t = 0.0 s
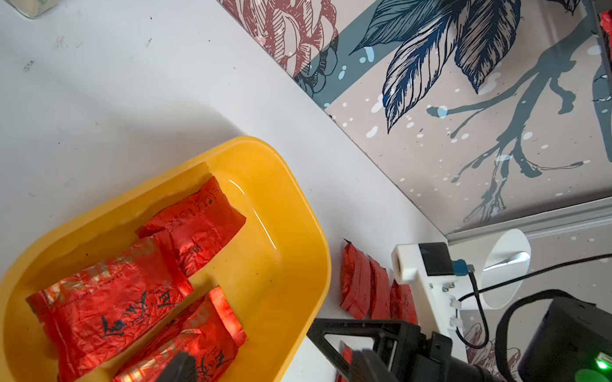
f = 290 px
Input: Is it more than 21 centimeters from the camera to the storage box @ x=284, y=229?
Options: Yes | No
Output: Yes
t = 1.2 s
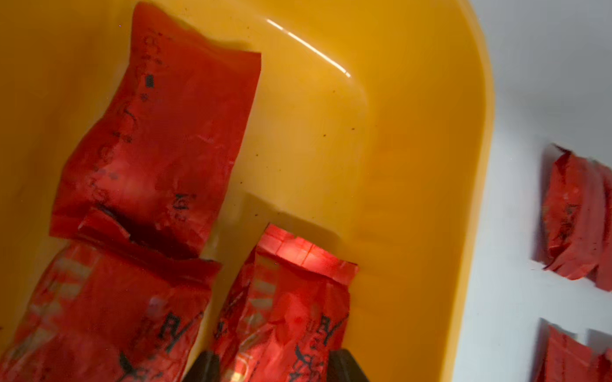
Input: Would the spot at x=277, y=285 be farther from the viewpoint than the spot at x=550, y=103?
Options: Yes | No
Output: No
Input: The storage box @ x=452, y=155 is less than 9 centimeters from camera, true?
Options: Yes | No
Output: No
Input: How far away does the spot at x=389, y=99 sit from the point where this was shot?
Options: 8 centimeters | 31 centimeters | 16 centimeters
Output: 16 centimeters
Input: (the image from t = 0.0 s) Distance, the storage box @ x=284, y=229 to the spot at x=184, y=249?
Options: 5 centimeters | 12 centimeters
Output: 12 centimeters
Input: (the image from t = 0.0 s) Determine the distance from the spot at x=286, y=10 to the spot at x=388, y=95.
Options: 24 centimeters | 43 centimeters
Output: 24 centimeters
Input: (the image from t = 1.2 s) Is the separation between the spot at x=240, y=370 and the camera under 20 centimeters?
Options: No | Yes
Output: Yes
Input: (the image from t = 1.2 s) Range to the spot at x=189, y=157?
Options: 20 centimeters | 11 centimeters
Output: 11 centimeters
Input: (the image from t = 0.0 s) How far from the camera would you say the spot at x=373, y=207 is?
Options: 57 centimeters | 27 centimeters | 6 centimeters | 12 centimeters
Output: 57 centimeters
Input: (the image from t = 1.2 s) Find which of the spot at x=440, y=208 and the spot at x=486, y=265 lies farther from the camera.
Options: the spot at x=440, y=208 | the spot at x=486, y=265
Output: the spot at x=486, y=265
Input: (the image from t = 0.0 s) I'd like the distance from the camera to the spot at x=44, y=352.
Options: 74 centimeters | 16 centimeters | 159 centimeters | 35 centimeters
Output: 16 centimeters
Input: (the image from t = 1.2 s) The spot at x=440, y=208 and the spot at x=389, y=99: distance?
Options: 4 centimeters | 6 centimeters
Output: 6 centimeters
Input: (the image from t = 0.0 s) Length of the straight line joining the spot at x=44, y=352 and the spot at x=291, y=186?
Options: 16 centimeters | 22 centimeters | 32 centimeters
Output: 22 centimeters
